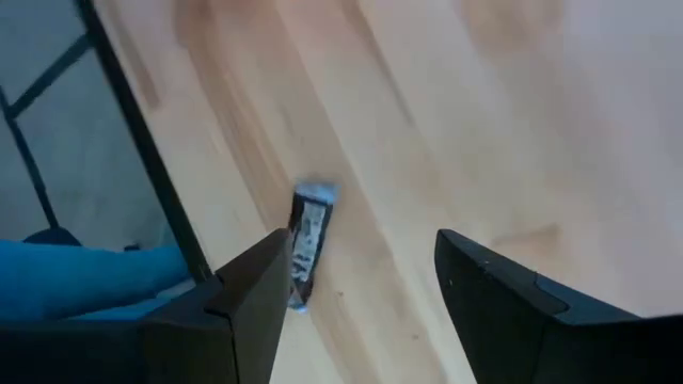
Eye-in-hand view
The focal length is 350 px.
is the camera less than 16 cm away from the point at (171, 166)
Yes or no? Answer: No
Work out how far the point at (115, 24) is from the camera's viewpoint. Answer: Around 27.3 cm
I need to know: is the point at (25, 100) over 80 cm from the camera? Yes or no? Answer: Yes
